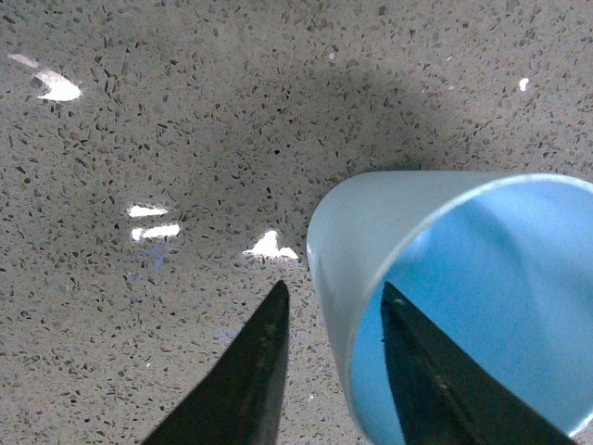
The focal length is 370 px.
Q: Is the distance from the camera to the cup wall at pixel x=371, y=233 greater than the distance to the point at x=223, y=313?
A: nope
Q: So is the point at x=583, y=149 further from the camera than 38 cm, would you say?
A: nope
